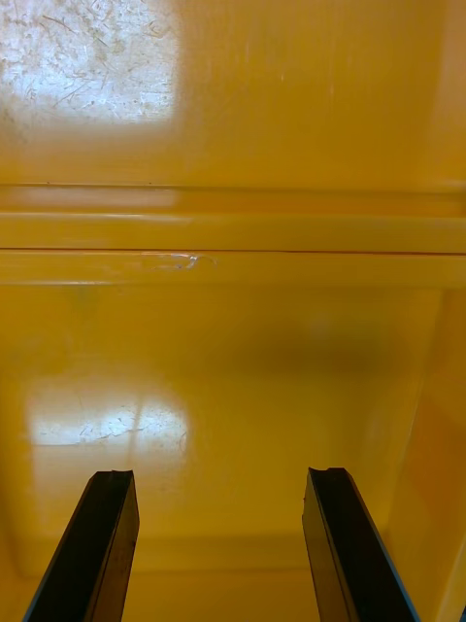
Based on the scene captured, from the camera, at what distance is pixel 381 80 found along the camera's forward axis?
19.3 cm

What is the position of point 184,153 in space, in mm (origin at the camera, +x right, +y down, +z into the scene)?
(-21, -78, 201)

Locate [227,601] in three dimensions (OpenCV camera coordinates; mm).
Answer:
(3, 239, 301)

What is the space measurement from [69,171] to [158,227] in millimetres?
85

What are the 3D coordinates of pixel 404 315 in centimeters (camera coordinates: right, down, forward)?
(11.4, 0.9, 23.9)

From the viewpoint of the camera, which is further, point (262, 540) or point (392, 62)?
point (262, 540)

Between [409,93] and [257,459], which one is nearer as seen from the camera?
[409,93]

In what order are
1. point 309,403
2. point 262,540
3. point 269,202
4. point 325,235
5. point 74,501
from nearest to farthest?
point 325,235
point 269,202
point 309,403
point 74,501
point 262,540

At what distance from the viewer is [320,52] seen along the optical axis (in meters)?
0.187

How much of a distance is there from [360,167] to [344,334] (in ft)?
0.330

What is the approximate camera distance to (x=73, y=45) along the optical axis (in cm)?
18.2

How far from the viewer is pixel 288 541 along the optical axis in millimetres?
304

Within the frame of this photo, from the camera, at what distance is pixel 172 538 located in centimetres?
29.9

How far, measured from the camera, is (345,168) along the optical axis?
20.7 cm

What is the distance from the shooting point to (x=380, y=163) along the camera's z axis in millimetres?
207

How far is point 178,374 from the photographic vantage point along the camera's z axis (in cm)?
24.7

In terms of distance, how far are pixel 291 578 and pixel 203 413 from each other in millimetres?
176

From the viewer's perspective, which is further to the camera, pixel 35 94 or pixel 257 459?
pixel 257 459

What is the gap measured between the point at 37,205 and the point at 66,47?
0.083 m

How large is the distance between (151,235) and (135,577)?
0.301 m

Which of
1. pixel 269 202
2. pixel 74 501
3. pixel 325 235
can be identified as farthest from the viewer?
pixel 74 501

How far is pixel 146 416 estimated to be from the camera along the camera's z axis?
0.257 meters

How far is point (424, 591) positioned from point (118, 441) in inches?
9.17
